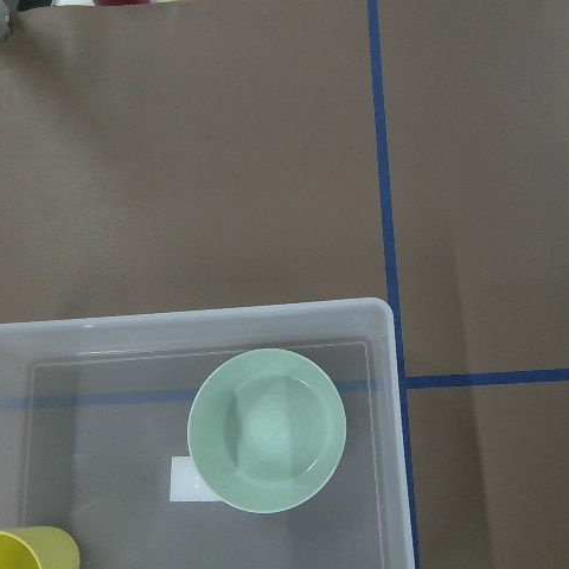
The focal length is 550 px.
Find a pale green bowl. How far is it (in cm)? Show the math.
Pixel: (267, 429)
Endpoints: (267, 349), (267, 512)
Apparent span = 512 - 349 = 163 px
Physical span: about 12.7 cm
Depth = focal length * physical span / apparent span = 550 * 12.7 / 163 = 42.9 cm
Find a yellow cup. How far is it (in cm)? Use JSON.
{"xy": [12, 552], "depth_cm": 40.8}
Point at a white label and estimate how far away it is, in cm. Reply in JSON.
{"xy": [196, 479], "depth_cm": 44.8}
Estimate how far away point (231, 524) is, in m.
0.439
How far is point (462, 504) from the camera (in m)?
0.437
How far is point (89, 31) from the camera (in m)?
0.552
